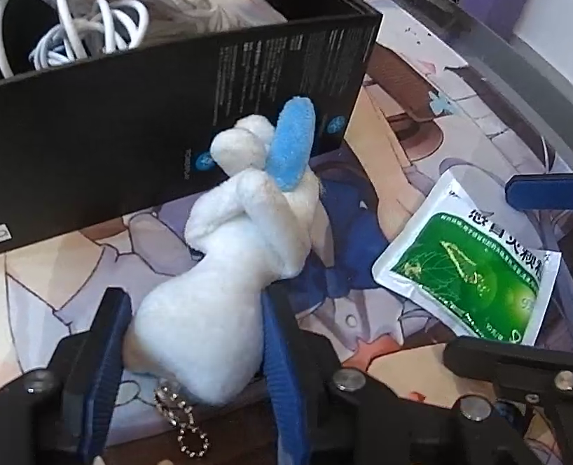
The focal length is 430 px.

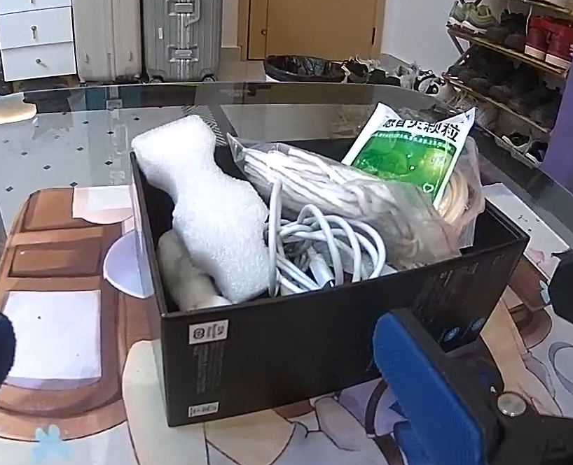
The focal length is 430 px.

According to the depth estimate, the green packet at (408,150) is 21.8 centimetres from the camera.
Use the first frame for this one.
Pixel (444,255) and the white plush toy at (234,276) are 9.5 centimetres apart.
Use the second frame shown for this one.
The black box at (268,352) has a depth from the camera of 15.3 centimetres.
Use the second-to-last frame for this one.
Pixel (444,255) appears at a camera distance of 16.9 centimetres.
